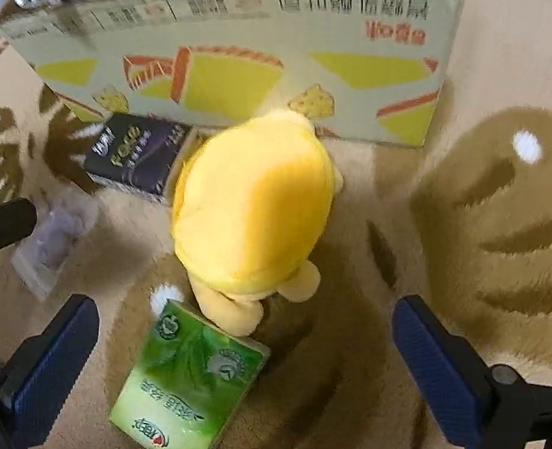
Say whether the yellow plush toy seen at (x=253, y=210) is located less than 10 centimetres from the camera that shot this.
Answer:
No.
Identify the one closer to the camera: point (x=437, y=342) or the cardboard box seen at (x=247, y=52). Use a full sentence.
Answer:
Looking at point (x=437, y=342) and the cardboard box seen at (x=247, y=52), what sits nearer the lens is point (x=437, y=342).
Say the depth of the green tissue pack seen at (x=187, y=384). Use a full sentence.
Answer:
Looking through the camera, the green tissue pack seen at (x=187, y=384) is about 14.7 centimetres away.
How far does the camera sit from point (x=498, y=308)? Use a full sentence.
Answer:
The range from the camera to point (x=498, y=308) is 15.7 centimetres.
What's the distance to point (x=446, y=318) from the camera position? Use a full sentence.
Answer:
Looking through the camera, point (x=446, y=318) is about 16.1 centimetres away.
Is distance camera to point (x=252, y=320) smaller than 28 centimetres?
Answer:
Yes.
